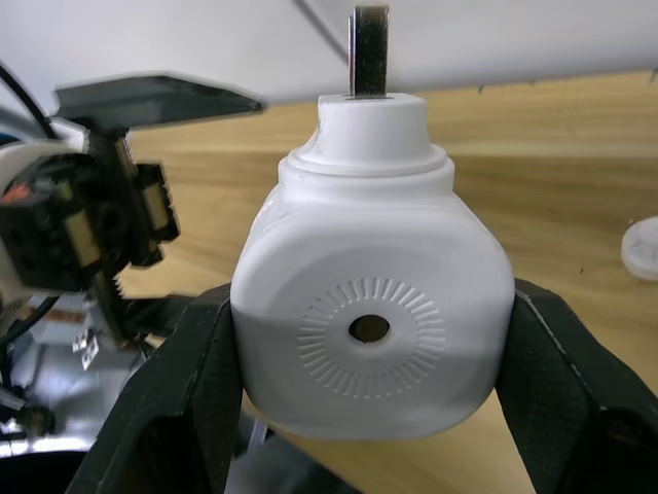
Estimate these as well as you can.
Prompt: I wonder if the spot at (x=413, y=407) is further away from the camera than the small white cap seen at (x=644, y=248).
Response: no

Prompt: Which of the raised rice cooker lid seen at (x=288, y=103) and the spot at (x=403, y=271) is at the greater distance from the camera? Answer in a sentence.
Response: No raised rice cooker lid in view, so I can't say.

